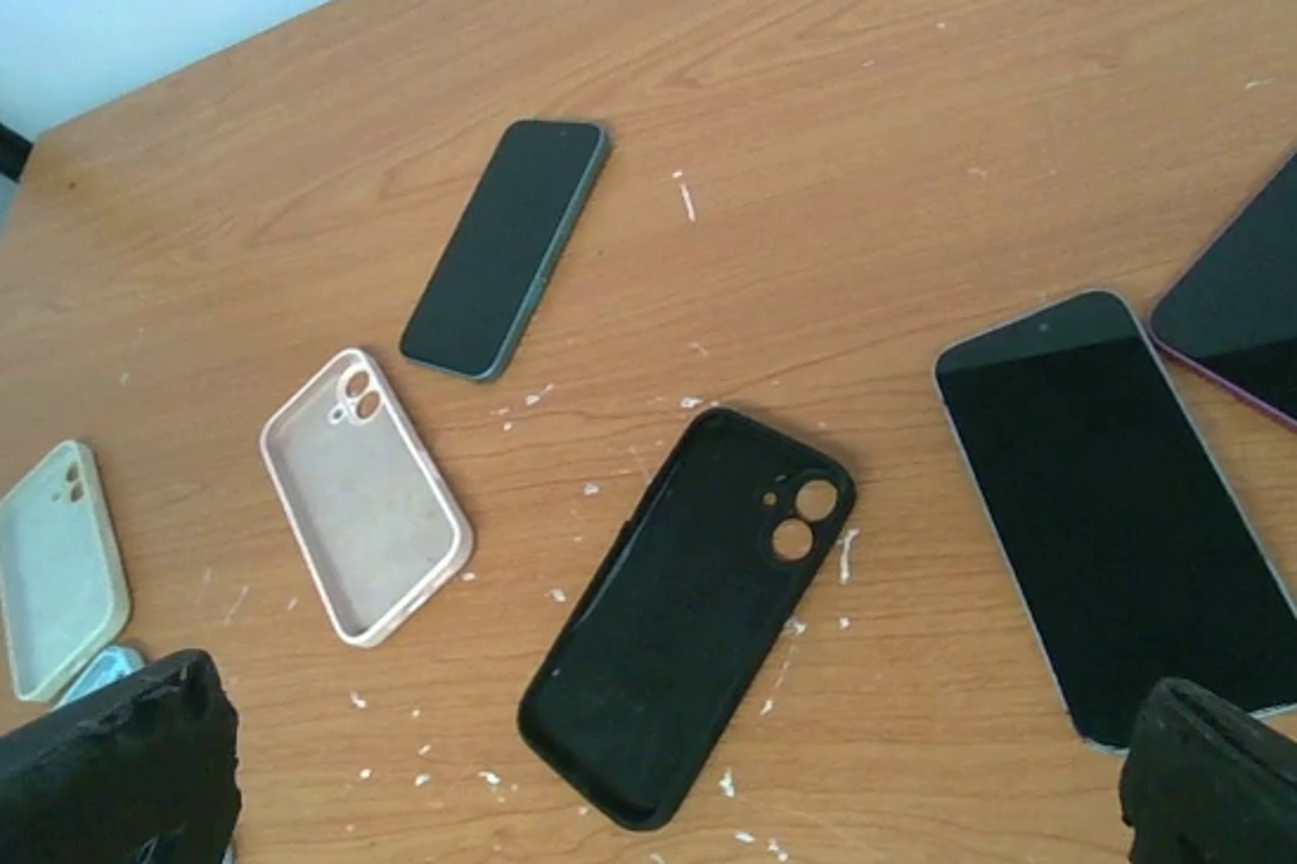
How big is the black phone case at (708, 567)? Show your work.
Actual size ≈ 15.2 cm
Edge pixels: (578, 788), (787, 436)
Size in the image = sqrt((787 - 578)^2 + (788 - 436)^2) = 409 px
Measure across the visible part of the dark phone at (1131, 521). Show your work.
Actual size ≈ 7.1 cm
Edge pixels: (1011, 571), (1225, 483)
Size in the image = sqrt((1225 - 1011)^2 + (571 - 483)^2) = 231 px
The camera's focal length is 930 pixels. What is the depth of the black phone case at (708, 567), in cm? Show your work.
Depth = focal length * actual size / size in the image = 930 * 15.2 / 409 = 34.6 cm
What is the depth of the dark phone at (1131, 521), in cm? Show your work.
Depth = focal length * actual size / size in the image = 930 * 7.1 / 231 = 28.6 cm
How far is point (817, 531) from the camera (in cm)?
34.2
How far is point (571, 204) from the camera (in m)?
0.461
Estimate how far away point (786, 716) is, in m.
0.323
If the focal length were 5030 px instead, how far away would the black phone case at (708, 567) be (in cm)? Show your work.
Depth = focal length * actual size / size in the image = 5030 * 15.2 / 409 = 186.9 cm
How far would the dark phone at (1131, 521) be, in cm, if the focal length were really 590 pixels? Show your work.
Depth = focal length * actual size / size in the image = 590 * 7.1 / 231 = 18.1 cm
